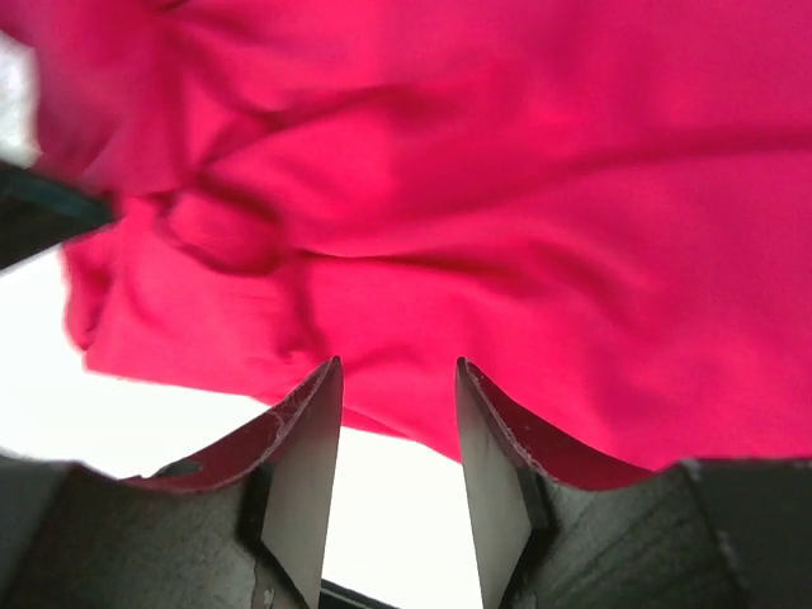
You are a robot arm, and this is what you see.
**In the approach direction, what's the distance between the fingertips and the red cloth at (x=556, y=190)?
Options: 4.1 inches | 1.9 inches | 2.8 inches | 6.0 inches**
2.8 inches

**What lateral correction lines the TCP up with the red cloth?
Options: 2.3 inches right | 2.3 inches left**
2.3 inches right

